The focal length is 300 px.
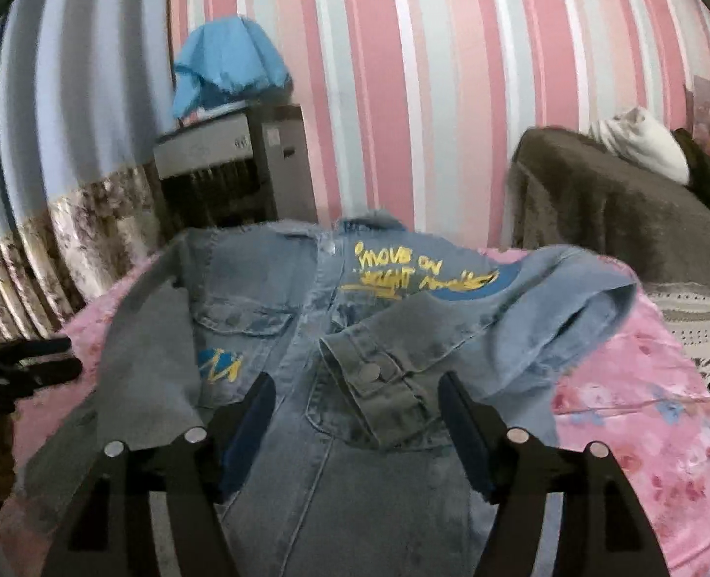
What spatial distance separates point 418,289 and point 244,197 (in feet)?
1.861

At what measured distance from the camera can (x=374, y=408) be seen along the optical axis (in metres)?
0.197

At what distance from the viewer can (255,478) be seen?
0.168 m

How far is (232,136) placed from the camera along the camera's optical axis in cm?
59.8

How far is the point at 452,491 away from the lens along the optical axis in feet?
0.474

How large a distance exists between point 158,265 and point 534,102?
0.968 m

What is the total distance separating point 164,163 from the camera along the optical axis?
67.1cm

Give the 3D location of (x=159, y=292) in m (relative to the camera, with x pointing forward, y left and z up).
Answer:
(0.297, 0.227, -0.004)

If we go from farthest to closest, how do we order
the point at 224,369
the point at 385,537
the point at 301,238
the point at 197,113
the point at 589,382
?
the point at 197,113 > the point at 301,238 > the point at 224,369 > the point at 589,382 > the point at 385,537

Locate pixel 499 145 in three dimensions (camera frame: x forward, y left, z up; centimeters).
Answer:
(73.9, -42.3, 42.2)

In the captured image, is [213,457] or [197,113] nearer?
[213,457]

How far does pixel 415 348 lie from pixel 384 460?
9.1cm

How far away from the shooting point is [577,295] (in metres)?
0.188

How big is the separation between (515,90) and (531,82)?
6.4 cm

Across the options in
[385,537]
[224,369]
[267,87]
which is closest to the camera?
[385,537]

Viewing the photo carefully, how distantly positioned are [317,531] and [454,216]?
0.919m

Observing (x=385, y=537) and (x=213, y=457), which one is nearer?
(x=213, y=457)

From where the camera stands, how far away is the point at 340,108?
31.67 inches

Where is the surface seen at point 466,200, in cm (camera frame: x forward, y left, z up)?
(86.1, -34.4, 27.5)

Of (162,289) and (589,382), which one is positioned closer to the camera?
(589,382)

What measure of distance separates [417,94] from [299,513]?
93.3 cm

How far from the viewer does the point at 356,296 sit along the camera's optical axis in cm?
31.0

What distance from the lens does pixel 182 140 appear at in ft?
2.046
